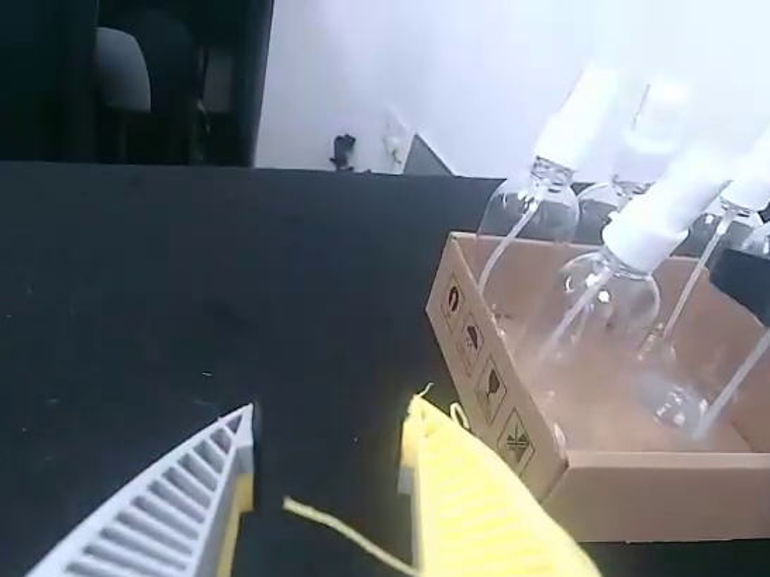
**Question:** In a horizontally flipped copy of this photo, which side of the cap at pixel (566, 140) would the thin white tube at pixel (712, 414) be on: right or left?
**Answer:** left

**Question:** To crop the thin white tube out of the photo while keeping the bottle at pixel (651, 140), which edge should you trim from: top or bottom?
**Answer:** bottom

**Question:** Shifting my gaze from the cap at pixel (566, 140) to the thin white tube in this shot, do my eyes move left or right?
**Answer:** right

